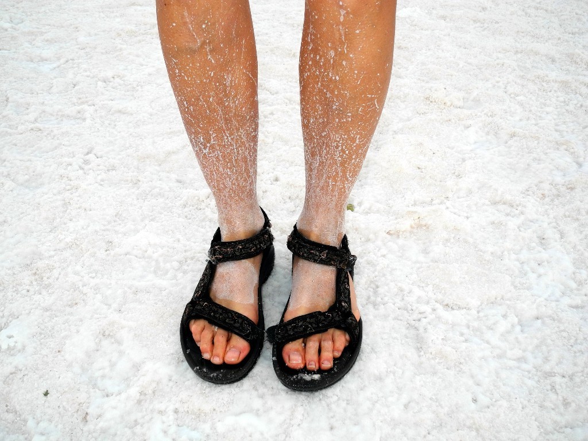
Prompt: is the camera less than 50 cm away from the spot at (397, 244)
Reply YES or NO.
Response: NO

Prompt: depth of the black sandal at (225, 314)
Response: Seen from the camera, the black sandal at (225, 314) lies at a depth of 62.4 cm.

Prompt: Estimate the distance from the camera to the spot at (55, 274).
Response: In this image, the depth of the spot at (55, 274) is roughly 73.7 cm.

Prompt: Are the camera and the ankle strap at (321, 251) separated by more than 40 cm? Reply YES or NO.
Response: YES

Prompt: What's the depth of the toe strap at (313, 325) in this frame?
Response: Relative to the camera, the toe strap at (313, 325) sits at a depth of 61.6 cm.

